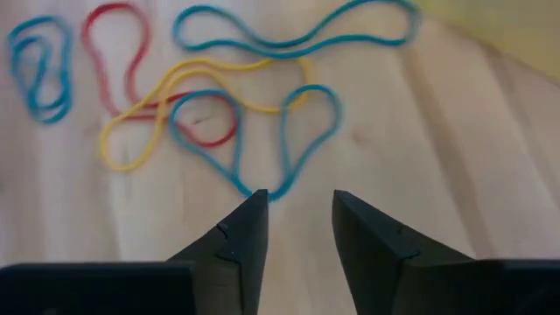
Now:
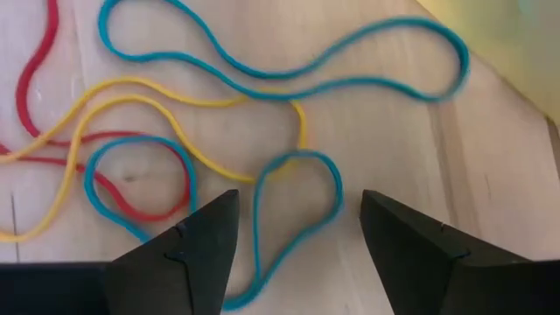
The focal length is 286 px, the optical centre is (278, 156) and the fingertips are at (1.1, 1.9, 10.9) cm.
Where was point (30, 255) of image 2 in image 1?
[135, 178]
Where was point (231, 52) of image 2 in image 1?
[257, 34]
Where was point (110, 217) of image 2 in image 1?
[186, 147]
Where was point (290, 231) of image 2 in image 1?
[307, 142]
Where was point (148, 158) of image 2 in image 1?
[208, 107]
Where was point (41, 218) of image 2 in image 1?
[142, 153]
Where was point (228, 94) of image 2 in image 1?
[258, 60]
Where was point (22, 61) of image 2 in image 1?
[128, 61]
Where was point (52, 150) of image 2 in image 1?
[146, 110]
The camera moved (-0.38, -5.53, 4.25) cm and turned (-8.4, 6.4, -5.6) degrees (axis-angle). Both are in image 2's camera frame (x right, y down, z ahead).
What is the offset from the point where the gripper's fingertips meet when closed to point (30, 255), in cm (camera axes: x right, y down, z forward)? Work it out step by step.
In image 1: (135, 178)
Lens distortion: small
Corrected for the turn = (135, 178) rotated by (8.4, -6.4, 5.6) degrees = (92, 119)
Parallax in y = 119 - 255 = -136 px
Pixels from centre = 119 - 156 = -37 px
Depth = (focal length · move down - pixels from centre · move ahead) / parallax = (286 · (-5.53) - (-37) · 4.25) / (-136) = (-1581.58 - (-157.25)) / (-136) = -1424.33 / (-136) = 10.5 cm
Right of the camera ≈ -9.3 cm
Down from the camera ≈ 3.6 cm
Offset = (right, down, depth) - fingertips = (-9.3, 3.6, 10.5) - (1.1, 1.9, 10.9) = (-10.4, 1.7, -0.4) cm
Between the fingers? no
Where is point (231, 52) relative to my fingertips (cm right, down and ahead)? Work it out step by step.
In image 1: (257, 34)
Lens distortion: small
Corrected for the turn = (257, 34) rotated by (8.4, -6.4, 5.6) degrees = (237, -25)
Parallax in y = -25 - 52 = -77 px
Pixels from centre = -25 - 156 = -181 px
Depth = (focal length · move down - pixels from centre · move ahead) / parallax = (286 · (-5.53) - (-181) · 4.25) / (-77) = (-1581.58 - (-769.25)) / (-77) = -812.33 / (-77) = 10.5 cm
Right of the camera = (x - centre x) · depth / focal length = (231 - 278) · 10.5 / 286 = -1.7 cm
Down from the camera = (y - centre y) · depth / focal length = (52 - 156) · 10.5 / 286 = -3.8 cm
Offset = (right, down, depth) - fingertips = (-1.7, -3.8, 10.5) - (1.1, 1.9, 10.9) = (-2.8, -5.7, -0.4) cm
Between the fingers? no
